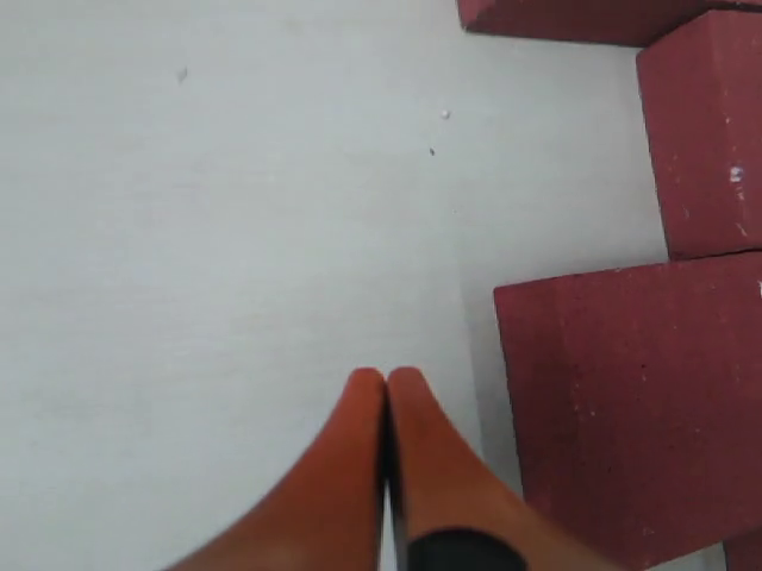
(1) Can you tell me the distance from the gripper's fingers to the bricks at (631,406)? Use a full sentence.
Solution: The straight-line distance between the gripper tips and the bricks at (631,406) is 0.159 metres.
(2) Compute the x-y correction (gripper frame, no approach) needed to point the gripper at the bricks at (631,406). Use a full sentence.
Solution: The gripper should go 0.101 metres to the right and 0.068 metres down.
